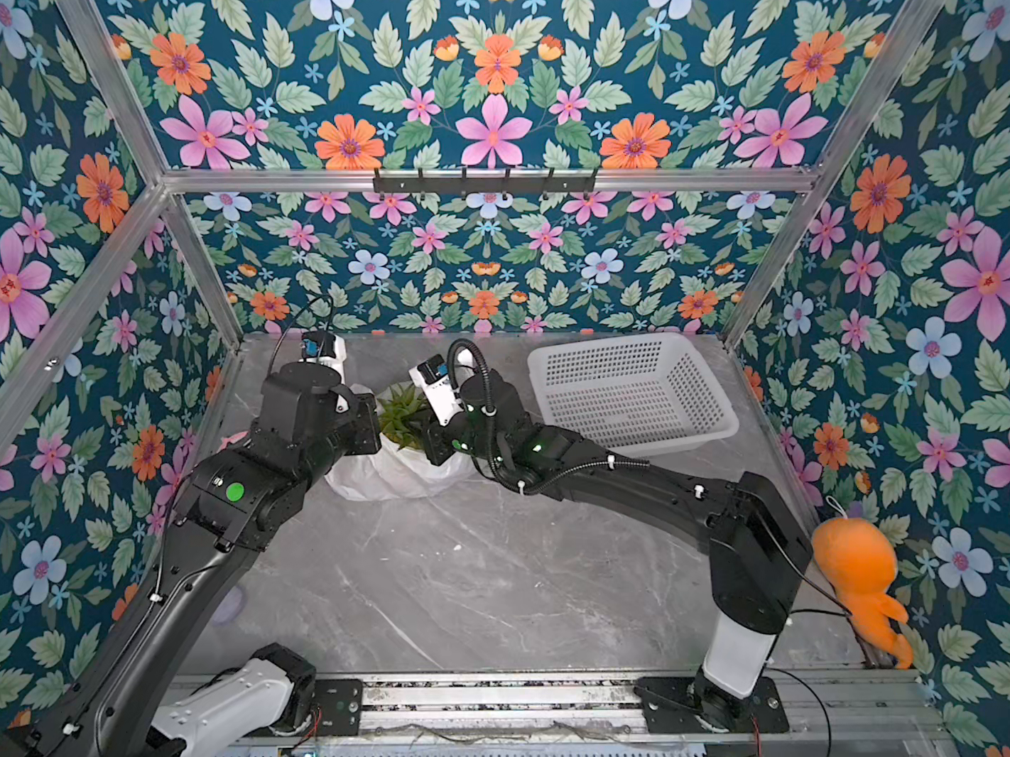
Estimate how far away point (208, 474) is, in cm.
44.2
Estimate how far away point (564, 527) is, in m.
0.936
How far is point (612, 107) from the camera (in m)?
0.866
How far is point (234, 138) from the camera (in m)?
0.900
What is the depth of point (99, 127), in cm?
81.9
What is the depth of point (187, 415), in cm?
108.4
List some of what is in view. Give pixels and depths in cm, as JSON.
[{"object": "black hook rail", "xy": [552, 183], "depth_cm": 93.1}, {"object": "grey purple sponge", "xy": [230, 606], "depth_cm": 82.9}, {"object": "orange plush toy", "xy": [856, 558], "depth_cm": 82.2}]
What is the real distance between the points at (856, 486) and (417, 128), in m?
0.978
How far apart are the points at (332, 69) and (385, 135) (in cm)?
12.4
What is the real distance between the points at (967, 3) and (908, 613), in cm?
86.7
